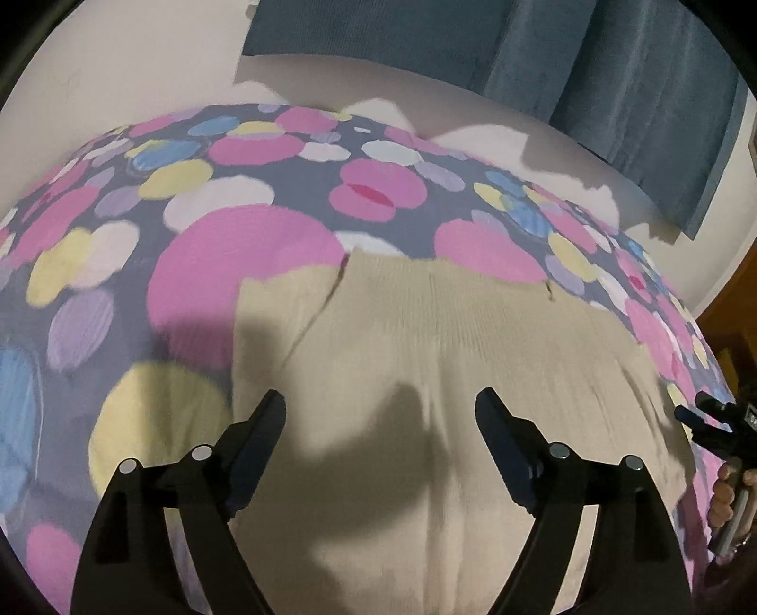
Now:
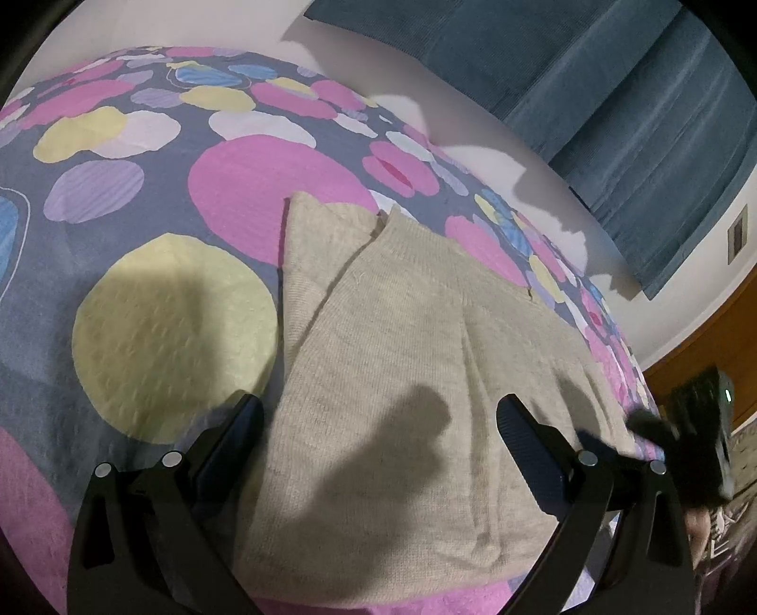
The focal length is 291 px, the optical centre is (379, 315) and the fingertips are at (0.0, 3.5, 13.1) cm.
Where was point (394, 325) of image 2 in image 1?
[347, 410]
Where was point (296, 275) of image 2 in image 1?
[243, 379]
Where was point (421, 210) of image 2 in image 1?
[403, 232]
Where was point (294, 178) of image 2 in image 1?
[250, 252]
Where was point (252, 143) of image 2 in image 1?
[205, 226]
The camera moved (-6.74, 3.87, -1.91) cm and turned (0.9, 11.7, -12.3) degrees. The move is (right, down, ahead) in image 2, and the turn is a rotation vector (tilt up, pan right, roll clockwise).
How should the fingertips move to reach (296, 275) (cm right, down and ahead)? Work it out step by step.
Same point in image 1: (243, 379)
Lens distortion: too large to triangulate
Depth: about 14.0 cm
Right of the camera = (x - centre x) * depth / focal length = (296 - 379) * 14.0 / 291 = -4.0 cm
Down from the camera = (y - centre y) * depth / focal length = (275 - 315) * 14.0 / 291 = -1.9 cm
Offset = (right, down, depth) - fingertips = (-4.0, -1.9, 14.0) - (0.0, 3.5, 13.1) = (-4.0, -5.4, 0.9) cm
If I closed now, would that point be between the fingertips? no
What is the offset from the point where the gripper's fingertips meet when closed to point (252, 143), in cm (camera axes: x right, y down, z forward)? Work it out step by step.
Same point in image 1: (205, 226)
Lens distortion: significant, but it mostly cancels in the depth
Without the rotation = (205, 226) rotated by (-0.9, -11.7, 12.3) degrees = (142, 171)
Shift in x = 142 - 252 = -110 px
Pixels from centre = 142 - 379 = -237 px
Depth = (focal length * move right - pixels from centre * move ahead) / shift = (291 * (-6.74) - (-237) * (-1.91)) / (-110) = (-1961.34 - 452.67) / (-110) = -2414.01 / (-110) = 21.9 cm
Right of the camera: about -12.0 cm
Down from the camera: about -16.2 cm
Offset = (right, down, depth) - fingertips = (-12.0, -16.2, 21.9) - (0.0, 3.5, 13.1) = (-12.0, -19.7, 8.8) cm
If I closed now, would that point be between the fingertips? no
